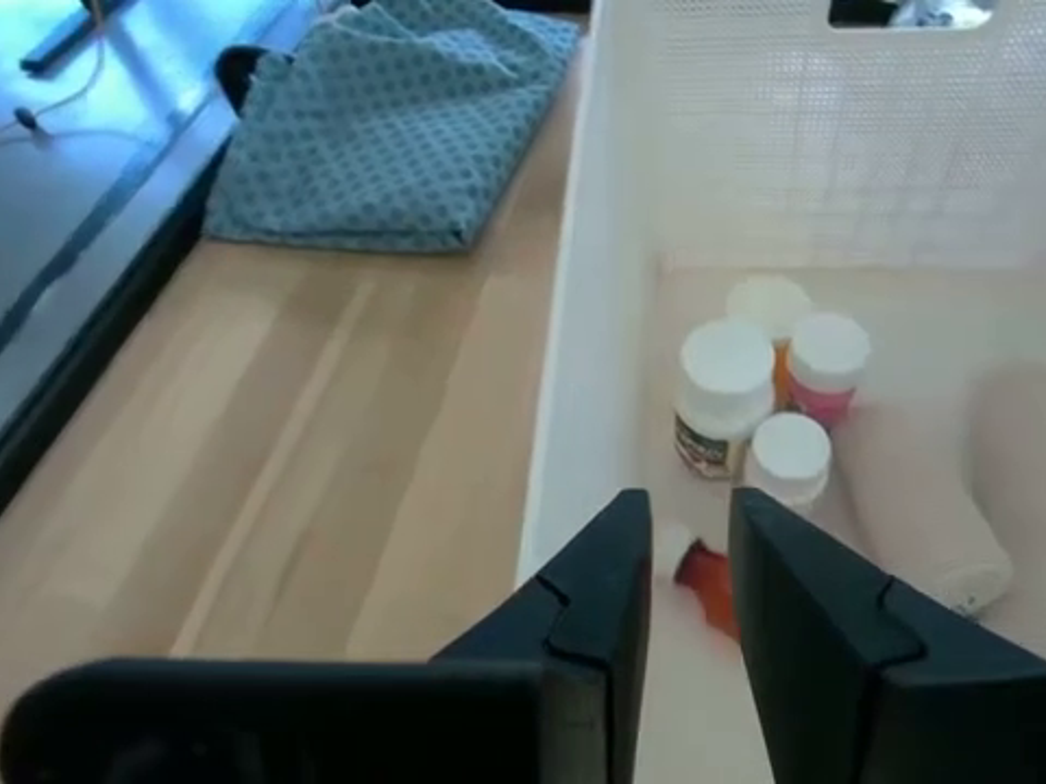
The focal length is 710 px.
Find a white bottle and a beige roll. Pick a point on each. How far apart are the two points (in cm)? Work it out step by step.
White bottle: at (724, 399), depth ~ 34.5 cm
Beige roll: at (929, 534), depth ~ 33.4 cm
Difference in the image plane ~ 11.5 cm
Depth difference = 34.5 - 33.4 = 1.1 cm
Distance = sqrt(difference in the image plane**2 + depth difference**2) = sqrt(11.5**2 + 1.1**2) = 11.6 cm
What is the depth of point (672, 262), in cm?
47.7
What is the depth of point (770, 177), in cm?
42.1
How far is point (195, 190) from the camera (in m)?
0.56
